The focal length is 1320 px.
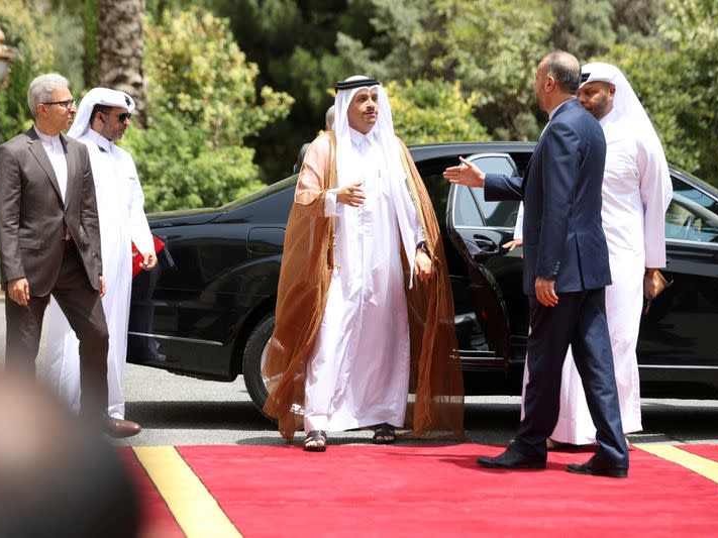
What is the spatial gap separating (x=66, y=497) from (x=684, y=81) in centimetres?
2139

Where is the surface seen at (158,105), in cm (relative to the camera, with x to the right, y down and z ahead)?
(-409, -333, 2693)

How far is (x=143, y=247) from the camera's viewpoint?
24.2 ft

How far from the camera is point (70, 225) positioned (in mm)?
6854

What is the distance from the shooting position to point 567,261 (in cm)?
620

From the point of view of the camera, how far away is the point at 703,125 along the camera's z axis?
23.0 meters

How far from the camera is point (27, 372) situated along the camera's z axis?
1.91 m

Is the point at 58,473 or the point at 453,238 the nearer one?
the point at 58,473

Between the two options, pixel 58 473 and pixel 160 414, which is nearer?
pixel 58 473

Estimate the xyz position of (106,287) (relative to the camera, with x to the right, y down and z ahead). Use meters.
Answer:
(-1.39, 0.10, 7.29)

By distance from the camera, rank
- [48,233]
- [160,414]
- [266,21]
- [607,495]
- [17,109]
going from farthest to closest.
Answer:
[266,21] > [17,109] > [160,414] > [48,233] > [607,495]

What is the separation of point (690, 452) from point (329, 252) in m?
2.20

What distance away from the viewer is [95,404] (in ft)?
8.68

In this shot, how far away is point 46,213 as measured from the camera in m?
6.80

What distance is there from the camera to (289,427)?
7157 millimetres

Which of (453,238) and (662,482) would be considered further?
(453,238)

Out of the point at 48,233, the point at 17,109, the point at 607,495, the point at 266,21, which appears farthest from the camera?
the point at 266,21

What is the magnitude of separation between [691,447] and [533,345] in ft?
4.57

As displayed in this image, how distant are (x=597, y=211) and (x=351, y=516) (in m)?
2.02

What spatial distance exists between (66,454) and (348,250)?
17.7ft

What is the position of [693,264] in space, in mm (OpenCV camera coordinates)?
(1904, -23, 7505)

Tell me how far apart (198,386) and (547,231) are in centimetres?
463

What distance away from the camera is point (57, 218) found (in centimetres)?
682
